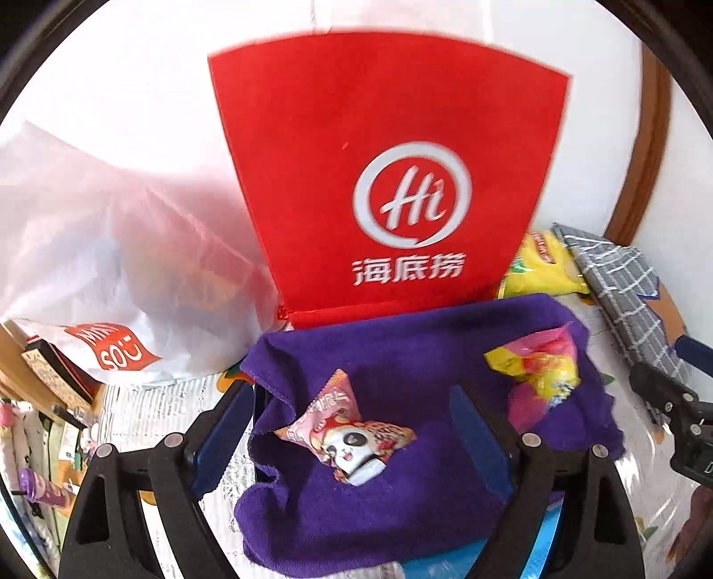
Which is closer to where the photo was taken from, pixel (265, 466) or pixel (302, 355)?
Of pixel (265, 466) and pixel (302, 355), the shallower in depth is pixel (265, 466).

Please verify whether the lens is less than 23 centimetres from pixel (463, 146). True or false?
True.

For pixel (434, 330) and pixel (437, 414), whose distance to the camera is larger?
Seen from the camera, of pixel (434, 330) and pixel (437, 414) the further one is pixel (434, 330).

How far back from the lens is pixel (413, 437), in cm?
From the viewpoint of this photo, pixel (413, 437) is 18.4 centimetres away.

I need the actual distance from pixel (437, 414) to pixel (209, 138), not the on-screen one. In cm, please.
The vector from pixel (437, 414) to pixel (209, 138) has a length of 34.7 centimetres.

